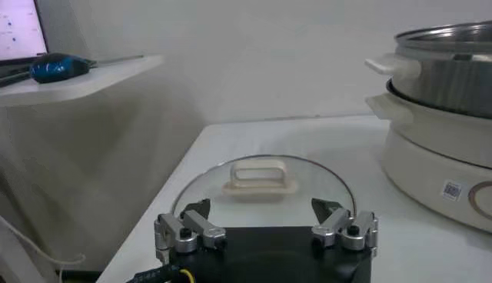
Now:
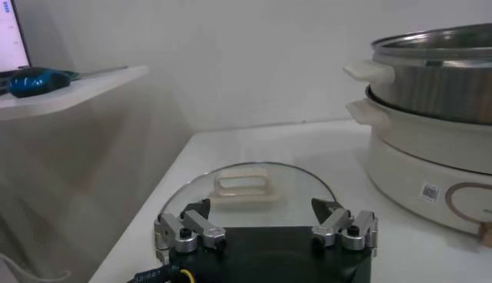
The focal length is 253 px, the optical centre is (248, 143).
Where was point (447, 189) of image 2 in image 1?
[470, 187]
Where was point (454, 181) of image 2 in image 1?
[479, 179]
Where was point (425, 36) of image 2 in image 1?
[452, 30]
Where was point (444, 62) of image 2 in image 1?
[474, 56]
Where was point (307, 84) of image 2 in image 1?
[323, 77]
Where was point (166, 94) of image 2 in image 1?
[180, 85]
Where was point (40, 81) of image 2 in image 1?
[61, 67]
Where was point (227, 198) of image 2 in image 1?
[242, 190]
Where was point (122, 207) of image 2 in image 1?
[133, 195]
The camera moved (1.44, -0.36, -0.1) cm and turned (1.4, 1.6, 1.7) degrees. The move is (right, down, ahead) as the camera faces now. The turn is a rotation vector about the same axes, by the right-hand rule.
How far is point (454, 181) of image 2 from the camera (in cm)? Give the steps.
In image 1: (479, 179)
Lens distortion: small
Corrected for the turn = (479, 179) rotated by (-1.4, -1.6, -1.7) degrees = (468, 178)
Shift in x = 468 − 454 = 14 px
Pixels from centre = 468 − 248 = 220 px
Depth = (focal length × move right − pixels from centre × move ahead) / shift = (253 × 1.44 − 220 × (-0.1)) / 14 = (364.32 − (-22)) / 14 = 386.32 / 14 = 27.6 cm
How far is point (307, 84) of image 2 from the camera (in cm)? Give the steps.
In image 1: (323, 77)
Lens distortion: small
Corrected for the turn = (323, 77) rotated by (-1.4, -1.6, -1.7) degrees = (313, 82)
Shift in x = 313 − 307 = 6 px, too small to triangulate
Depth ≈ 66.5 cm
